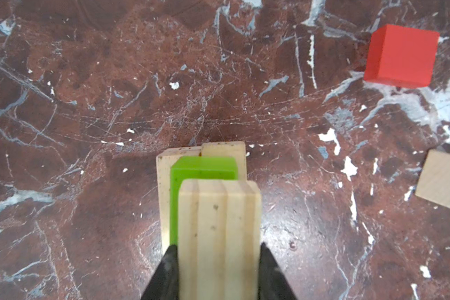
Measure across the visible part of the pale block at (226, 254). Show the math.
Real size ≈ 2.8 cm
Edge pixels: (177, 254), (259, 255)
Apparent size = √((259 − 177)² + (255 − 254)²) = 82 px
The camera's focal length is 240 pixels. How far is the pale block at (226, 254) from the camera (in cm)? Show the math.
Depth = focal length × real size / apparent size = 240 × 2.8 / 82 = 8.2 cm
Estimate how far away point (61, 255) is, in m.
0.168
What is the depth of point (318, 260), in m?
0.159
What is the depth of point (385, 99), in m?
0.153
